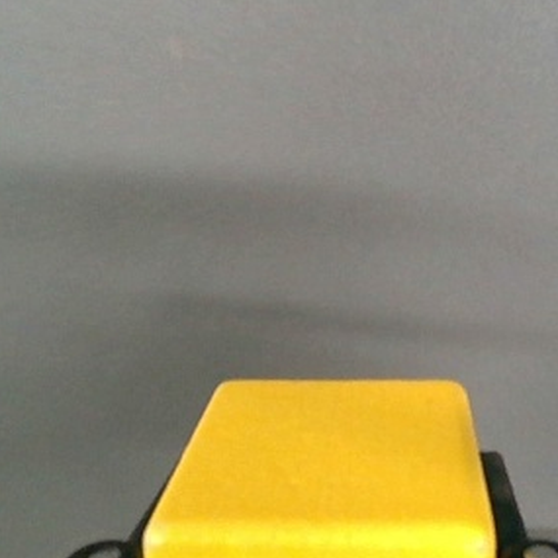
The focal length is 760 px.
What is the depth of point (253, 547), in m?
0.104
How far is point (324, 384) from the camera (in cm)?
14.4
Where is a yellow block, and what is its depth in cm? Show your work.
Location: (320, 539)
Opposite edges: (143, 541), (494, 541)
Apparent size = 494 − 143 = 351 px
True size ≈ 4.9 cm
Depth = focal length × true size / apparent size = 760 × 4.9 / 351 = 10.6 cm
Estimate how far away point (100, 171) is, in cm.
29.0
